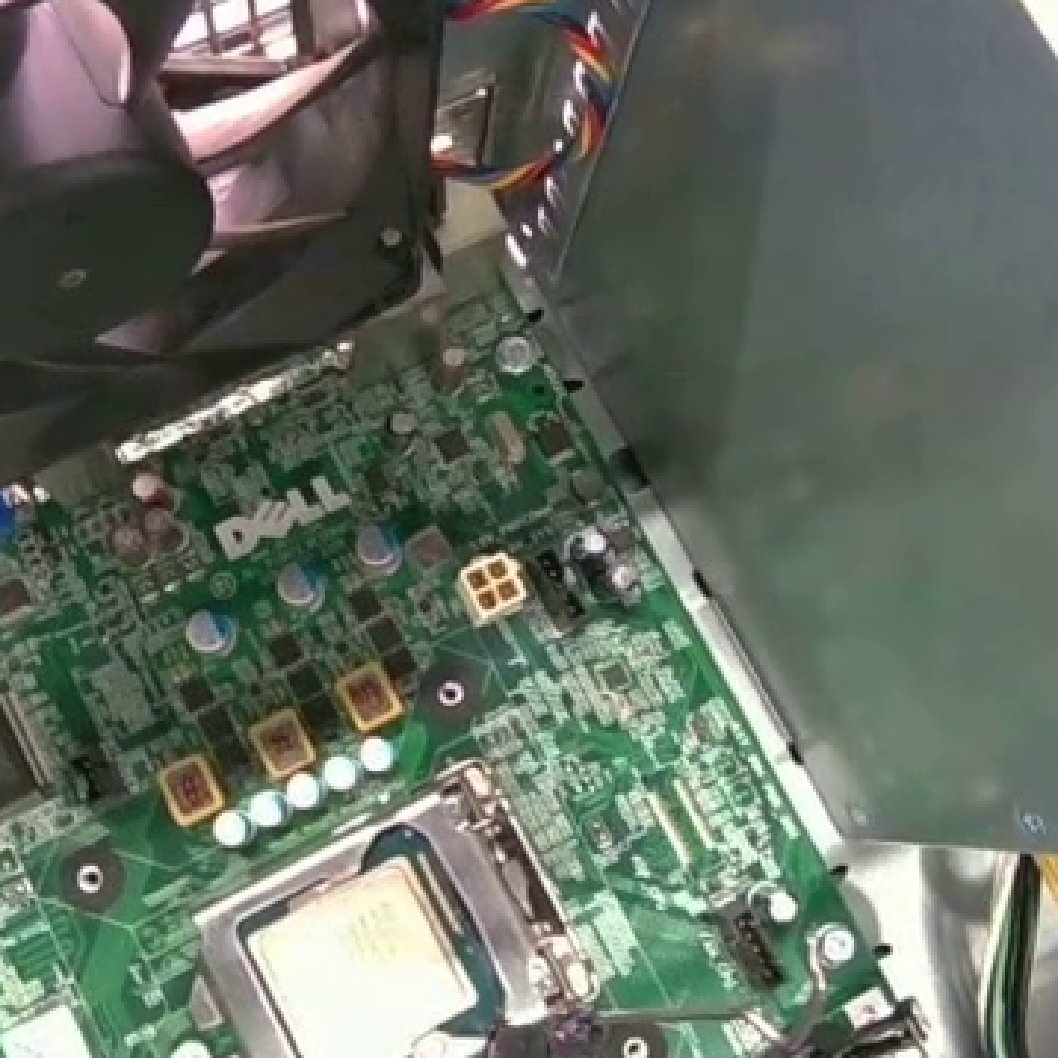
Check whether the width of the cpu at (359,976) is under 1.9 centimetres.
no
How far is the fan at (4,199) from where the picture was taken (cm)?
about 12.0 centimetres
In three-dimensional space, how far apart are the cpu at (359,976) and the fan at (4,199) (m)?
about 0.145 metres
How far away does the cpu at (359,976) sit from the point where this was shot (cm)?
about 21.1 centimetres
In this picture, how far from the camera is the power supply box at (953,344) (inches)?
about 5.2 inches
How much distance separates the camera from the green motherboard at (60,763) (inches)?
about 8.6 inches
